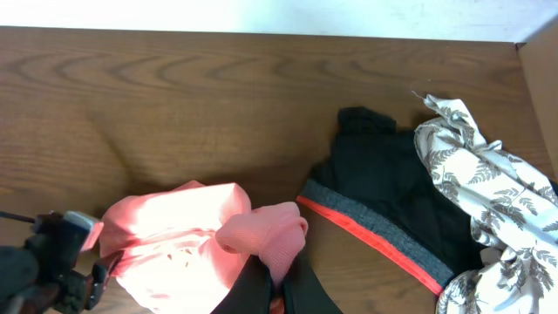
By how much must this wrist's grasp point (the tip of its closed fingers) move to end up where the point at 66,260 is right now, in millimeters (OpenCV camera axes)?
(-261, 96, 254)

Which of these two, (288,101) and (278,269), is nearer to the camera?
(278,269)

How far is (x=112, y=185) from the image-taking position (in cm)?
50.8

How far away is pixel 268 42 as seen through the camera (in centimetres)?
61.2

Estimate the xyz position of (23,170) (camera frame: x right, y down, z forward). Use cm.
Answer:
(-45.7, 2.7, 50.7)

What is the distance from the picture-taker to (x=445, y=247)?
0.493 m

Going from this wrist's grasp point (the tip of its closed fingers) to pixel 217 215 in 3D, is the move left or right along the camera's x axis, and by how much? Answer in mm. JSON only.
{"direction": "left", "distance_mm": 91}

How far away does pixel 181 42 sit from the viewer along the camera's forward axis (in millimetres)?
603

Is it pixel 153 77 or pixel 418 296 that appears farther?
pixel 153 77

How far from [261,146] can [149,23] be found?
356mm

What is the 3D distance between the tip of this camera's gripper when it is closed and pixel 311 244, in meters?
0.421

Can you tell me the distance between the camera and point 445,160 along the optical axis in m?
0.443

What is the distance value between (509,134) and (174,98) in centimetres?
68.5

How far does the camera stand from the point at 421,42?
63.2 centimetres

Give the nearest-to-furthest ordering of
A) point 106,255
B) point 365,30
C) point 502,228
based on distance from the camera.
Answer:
1. point 502,228
2. point 106,255
3. point 365,30

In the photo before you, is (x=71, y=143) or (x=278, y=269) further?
(x=71, y=143)

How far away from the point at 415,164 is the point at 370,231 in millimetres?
150

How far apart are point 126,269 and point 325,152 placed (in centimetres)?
38.8

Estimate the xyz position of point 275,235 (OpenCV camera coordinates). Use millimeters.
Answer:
(0, 24, 84)

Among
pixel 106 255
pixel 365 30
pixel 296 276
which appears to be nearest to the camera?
pixel 296 276

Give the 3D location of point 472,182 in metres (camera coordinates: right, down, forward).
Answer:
(0.300, 0.042, 0.428)

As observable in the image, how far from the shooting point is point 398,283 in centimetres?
48.1

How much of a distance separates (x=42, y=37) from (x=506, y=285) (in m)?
0.945

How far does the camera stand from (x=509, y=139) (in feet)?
1.877

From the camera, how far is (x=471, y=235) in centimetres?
49.0

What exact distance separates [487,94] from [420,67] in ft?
0.499

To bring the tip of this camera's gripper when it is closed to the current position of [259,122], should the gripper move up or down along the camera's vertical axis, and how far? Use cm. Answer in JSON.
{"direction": "up", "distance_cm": 9.9}
